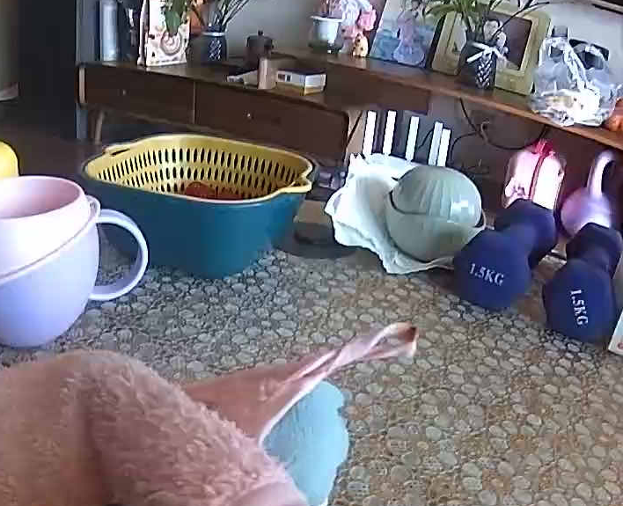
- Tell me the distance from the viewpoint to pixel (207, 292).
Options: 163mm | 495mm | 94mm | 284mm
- 495mm
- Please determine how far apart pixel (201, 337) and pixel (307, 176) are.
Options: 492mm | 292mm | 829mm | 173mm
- 173mm
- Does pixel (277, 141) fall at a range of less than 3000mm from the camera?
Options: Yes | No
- Yes
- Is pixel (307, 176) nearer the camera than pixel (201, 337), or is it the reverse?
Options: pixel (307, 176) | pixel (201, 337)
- pixel (201, 337)
